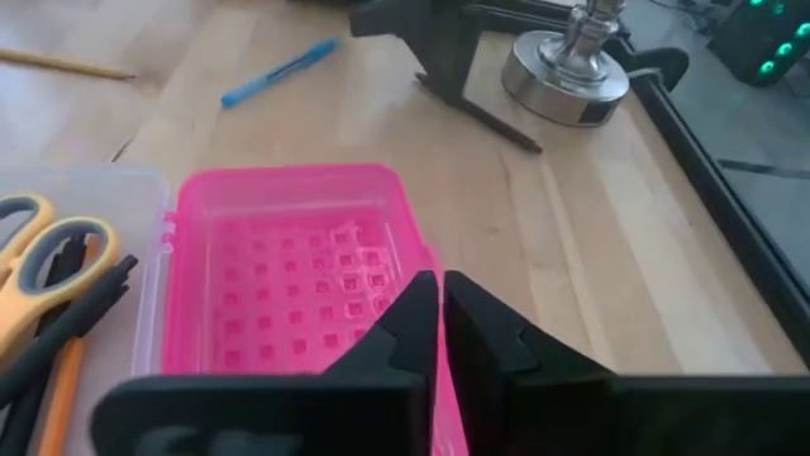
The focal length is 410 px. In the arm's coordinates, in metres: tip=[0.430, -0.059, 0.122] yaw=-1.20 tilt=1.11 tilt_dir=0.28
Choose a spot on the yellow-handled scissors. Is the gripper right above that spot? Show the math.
Yellow-handled scissors: pixel (32, 241)
Spot straight below the gripper: (377, 435)
Offset right in the picture: about -0.183 m
Offset up in the picture: about 0.071 m
Picture right, in the arm's axes = (cos(yaw), sin(yaw)) = (cos(-1.20), sin(-1.20)) = (0.362, -0.932)
Picture up, in the arm's axes = (-sin(yaw), cos(yaw)) = (0.932, 0.362)
Move = offset right * picture right + offset up * picture up = -0.183 * (0.362, -0.932) + 0.071 * (0.932, 0.362) = (0.000, 0.196) m
Target = tip + move = (0.430, -0.059) + (0.000, 0.196) = (0.430, 0.137) m
Length of the move = sqrt(0.000^2 + 0.196^2) = 0.196 m
Lined up (within 0.02 m)? 0.196 >= 0.02, so no
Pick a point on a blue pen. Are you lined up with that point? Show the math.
Blue pen: pixel (324, 48)
Spot straight below the gripper: (377, 435)
Offset right in the picture: about -0.073 m
Offset up in the picture: about 0.342 m
Picture right, in the arm's axes = (cos(yaw), sin(yaw)) = (cos(-1.20), sin(-1.20)) = (0.362, -0.932)
Picture up, in the arm's axes = (-sin(yaw), cos(yaw)) = (0.932, 0.362)
Move = offset right * picture right + offset up * picture up = -0.073 * (0.362, -0.932) + 0.342 * (0.932, 0.362) = (0.292, 0.192) m
Target = tip + move = (0.430, -0.059) + (0.292, 0.192) = (0.722, 0.133) m
Length of the move = sqrt(0.292^2 + 0.192^2) = 0.349 m
Lined up (within 0.02 m)? 0.349 >= 0.02, so no
